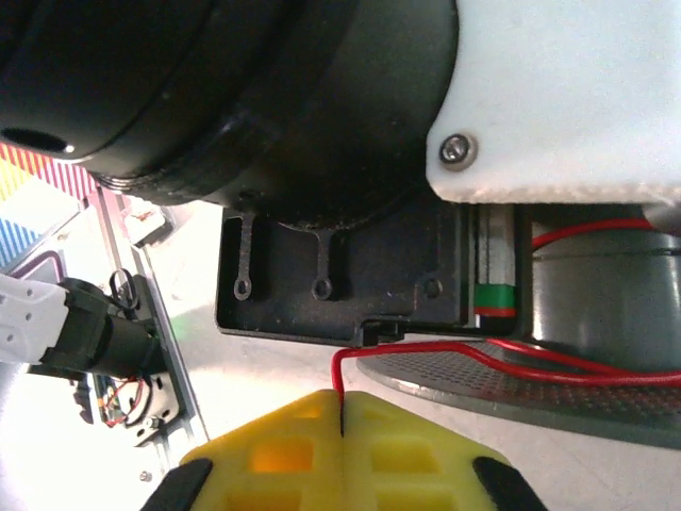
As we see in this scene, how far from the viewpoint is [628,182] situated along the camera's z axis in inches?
2.00

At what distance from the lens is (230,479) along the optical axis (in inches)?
2.33

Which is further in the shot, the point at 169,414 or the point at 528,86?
the point at 169,414

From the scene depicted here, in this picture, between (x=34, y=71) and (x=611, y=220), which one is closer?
(x=34, y=71)

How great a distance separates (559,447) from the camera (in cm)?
29.2

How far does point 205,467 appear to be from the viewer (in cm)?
6.2

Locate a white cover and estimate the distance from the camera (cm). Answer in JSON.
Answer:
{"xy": [564, 96], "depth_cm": 5.6}

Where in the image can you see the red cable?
[338, 375]

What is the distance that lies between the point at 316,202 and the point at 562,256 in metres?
0.32

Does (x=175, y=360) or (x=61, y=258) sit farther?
(x=61, y=258)

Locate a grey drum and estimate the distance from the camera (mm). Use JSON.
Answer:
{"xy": [607, 287], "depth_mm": 311}

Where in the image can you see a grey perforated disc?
(511,399)

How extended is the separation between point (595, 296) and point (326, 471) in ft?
1.05

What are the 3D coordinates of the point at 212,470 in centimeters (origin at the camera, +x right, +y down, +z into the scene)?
(-1.8, 3.1, 6.1)

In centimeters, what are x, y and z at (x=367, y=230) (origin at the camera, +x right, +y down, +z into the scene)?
(0.6, -0.5, 8.1)

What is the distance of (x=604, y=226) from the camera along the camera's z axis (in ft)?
1.07

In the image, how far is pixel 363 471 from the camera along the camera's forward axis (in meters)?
0.06

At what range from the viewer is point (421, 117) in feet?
0.20

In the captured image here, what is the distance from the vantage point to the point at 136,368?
44.7 centimetres

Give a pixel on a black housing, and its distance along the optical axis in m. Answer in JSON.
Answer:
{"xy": [213, 96], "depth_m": 0.046}

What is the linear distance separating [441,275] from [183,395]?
16.96 inches

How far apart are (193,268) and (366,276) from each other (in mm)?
457
